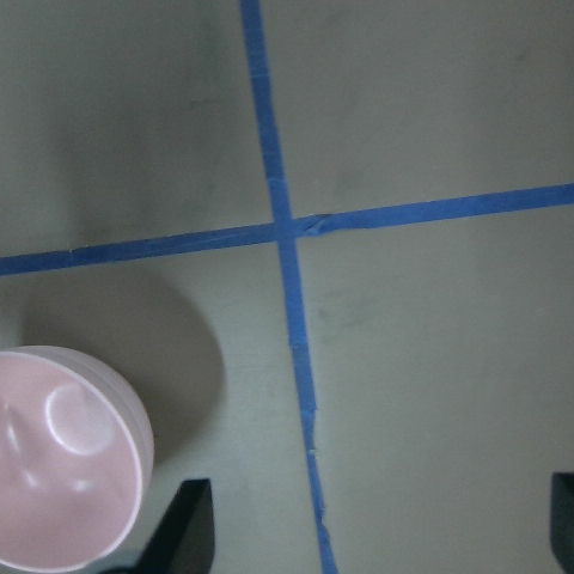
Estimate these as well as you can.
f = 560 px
<question>Tell me the along-axis distance from the gripper's tips to the bowl at (54, 441).</question>
<answer>0.152m.</answer>
<question>Is the gripper more to the left than the bowl at (54, 441) is?</question>
<answer>No.</answer>
